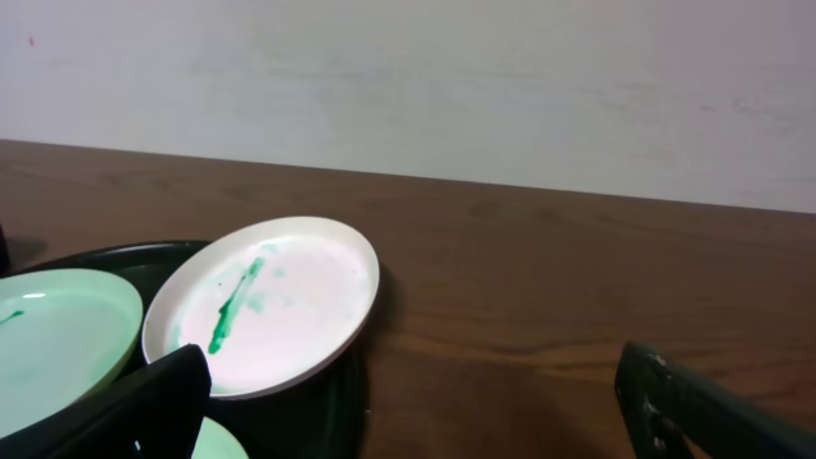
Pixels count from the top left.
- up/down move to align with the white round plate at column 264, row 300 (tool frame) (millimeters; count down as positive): 126
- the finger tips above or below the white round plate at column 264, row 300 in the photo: below
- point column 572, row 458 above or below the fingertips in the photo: below
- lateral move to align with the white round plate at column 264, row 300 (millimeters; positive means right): -118
